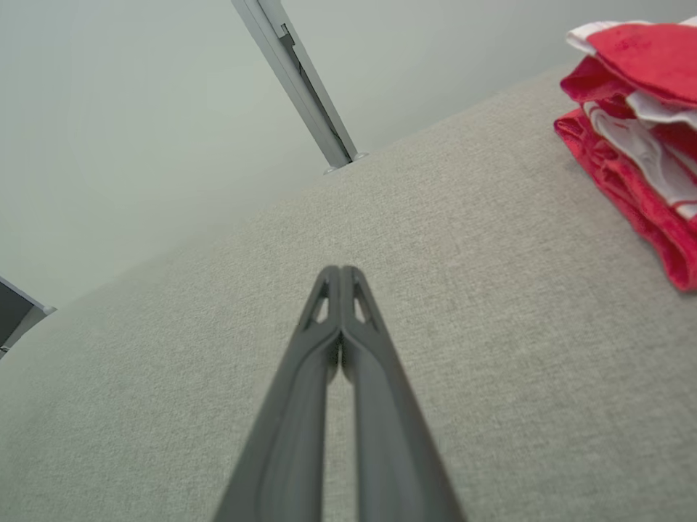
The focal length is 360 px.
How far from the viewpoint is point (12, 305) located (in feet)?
5.54

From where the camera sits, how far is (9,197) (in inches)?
30.80

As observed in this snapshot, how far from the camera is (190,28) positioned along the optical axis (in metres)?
0.57

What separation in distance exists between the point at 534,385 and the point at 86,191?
93.1cm

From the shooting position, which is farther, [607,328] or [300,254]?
[300,254]

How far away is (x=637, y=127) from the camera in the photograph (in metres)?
0.19

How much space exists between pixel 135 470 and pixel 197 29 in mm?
635

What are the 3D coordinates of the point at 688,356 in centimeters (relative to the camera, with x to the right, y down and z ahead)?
(13.4, 3.8, 13.6)

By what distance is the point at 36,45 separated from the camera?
581 millimetres

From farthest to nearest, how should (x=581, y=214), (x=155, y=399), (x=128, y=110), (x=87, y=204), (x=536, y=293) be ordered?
(x=87, y=204) → (x=128, y=110) → (x=155, y=399) → (x=581, y=214) → (x=536, y=293)

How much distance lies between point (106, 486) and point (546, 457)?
264 millimetres

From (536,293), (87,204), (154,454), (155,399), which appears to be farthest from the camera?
(87,204)

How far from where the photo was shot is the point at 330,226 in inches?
12.43

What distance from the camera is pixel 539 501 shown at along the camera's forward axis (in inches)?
5.08

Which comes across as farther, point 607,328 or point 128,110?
point 128,110

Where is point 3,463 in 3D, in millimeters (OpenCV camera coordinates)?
(-316, 186, 305)

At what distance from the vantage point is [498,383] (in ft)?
0.53

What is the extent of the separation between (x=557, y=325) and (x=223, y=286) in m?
0.27

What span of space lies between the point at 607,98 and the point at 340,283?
0.662 feet

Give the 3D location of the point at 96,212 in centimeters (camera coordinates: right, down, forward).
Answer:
(-58.5, -11.3, 80.5)

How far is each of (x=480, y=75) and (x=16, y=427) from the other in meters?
0.79

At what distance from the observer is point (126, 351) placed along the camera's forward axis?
0.33 m

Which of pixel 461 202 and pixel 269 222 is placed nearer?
pixel 461 202
